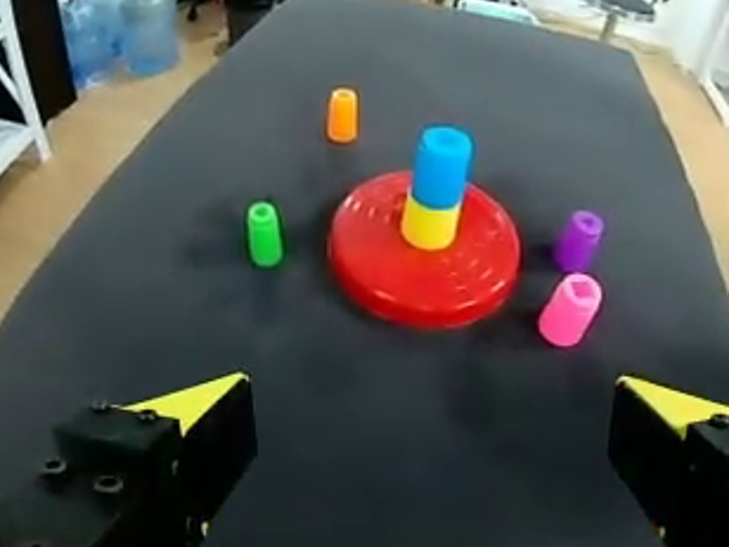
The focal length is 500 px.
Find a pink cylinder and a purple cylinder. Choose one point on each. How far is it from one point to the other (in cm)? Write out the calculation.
Pink cylinder: at (566, 316), depth ~ 38.0 cm
Purple cylinder: at (578, 245), depth ~ 44.4 cm
Gap in the image plane ~ 5.8 cm
Depth gap = 44.4 - 38.0 = 6.4 cm
Straight-line distance = sqrt(gap in the image plane**2 + depth gap**2) = sqrt(5.8**2 + 6.4**2) = 8.6 cm
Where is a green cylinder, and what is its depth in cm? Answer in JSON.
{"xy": [261, 216], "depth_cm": 39.5}
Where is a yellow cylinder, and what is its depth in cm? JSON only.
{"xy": [431, 228], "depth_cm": 41.4}
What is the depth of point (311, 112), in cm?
60.0
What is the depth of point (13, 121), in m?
1.328
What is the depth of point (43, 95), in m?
1.424
